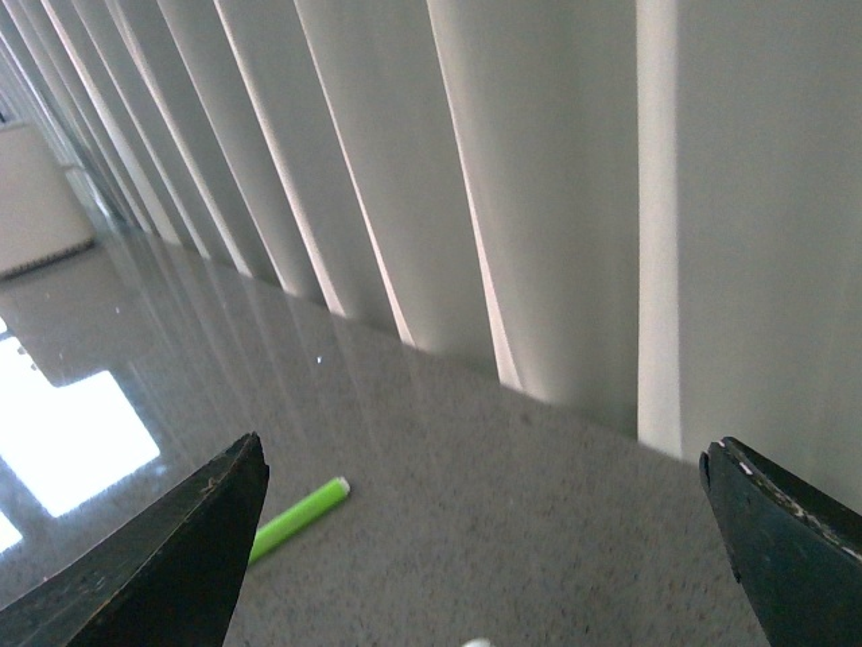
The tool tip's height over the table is 234mm.
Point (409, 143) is 219mm above the table.
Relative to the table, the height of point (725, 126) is 232mm.
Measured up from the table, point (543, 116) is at 235mm.
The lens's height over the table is 305mm.
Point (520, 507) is 0mm above the table.
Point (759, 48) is 263mm above the table.
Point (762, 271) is 148mm above the table.
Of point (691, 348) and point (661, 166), point (661, 166) is higher.
